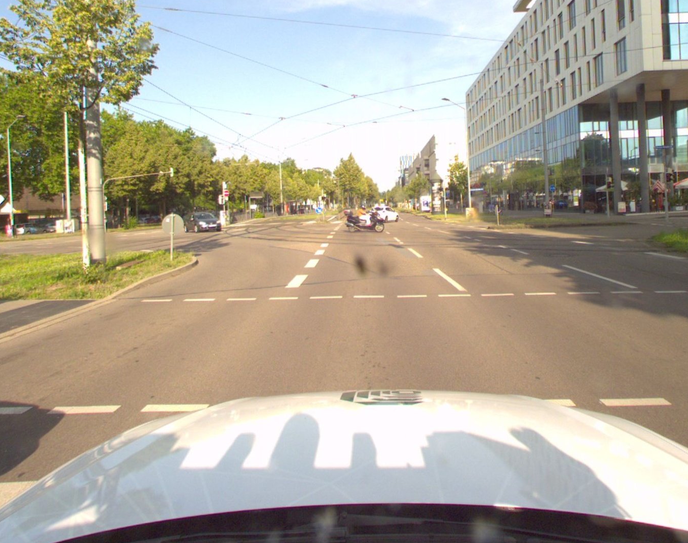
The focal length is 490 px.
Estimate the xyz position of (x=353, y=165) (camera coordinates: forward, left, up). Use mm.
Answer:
(74218, -1675, 16064)

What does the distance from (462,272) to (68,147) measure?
51.1 m

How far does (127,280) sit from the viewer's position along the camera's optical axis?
10.3 meters

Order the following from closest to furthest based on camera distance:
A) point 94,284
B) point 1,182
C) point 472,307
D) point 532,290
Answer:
point 472,307
point 532,290
point 94,284
point 1,182

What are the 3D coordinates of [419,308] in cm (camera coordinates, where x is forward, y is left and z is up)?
(717, -111, -51)

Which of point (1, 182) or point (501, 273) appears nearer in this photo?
point (501, 273)

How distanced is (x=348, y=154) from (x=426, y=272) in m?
65.4

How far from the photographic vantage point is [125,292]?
30.3ft

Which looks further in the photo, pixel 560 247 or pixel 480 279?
pixel 560 247

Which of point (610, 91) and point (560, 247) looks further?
point (610, 91)

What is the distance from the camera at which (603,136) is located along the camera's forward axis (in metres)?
45.6

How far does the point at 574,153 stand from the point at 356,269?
44176 millimetres

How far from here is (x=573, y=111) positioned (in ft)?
154

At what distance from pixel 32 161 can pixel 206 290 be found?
49.6 metres

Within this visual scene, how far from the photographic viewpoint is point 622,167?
45.9 m

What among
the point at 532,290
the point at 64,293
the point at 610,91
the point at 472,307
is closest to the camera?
the point at 472,307

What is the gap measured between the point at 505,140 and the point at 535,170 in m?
15.3

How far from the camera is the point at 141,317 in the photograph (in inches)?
289

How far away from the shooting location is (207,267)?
507 inches

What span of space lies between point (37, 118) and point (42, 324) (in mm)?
49614

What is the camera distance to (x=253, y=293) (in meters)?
8.88

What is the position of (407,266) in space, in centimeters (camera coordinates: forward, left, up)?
(1170, -155, 13)

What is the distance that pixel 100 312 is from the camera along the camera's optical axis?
25.3ft
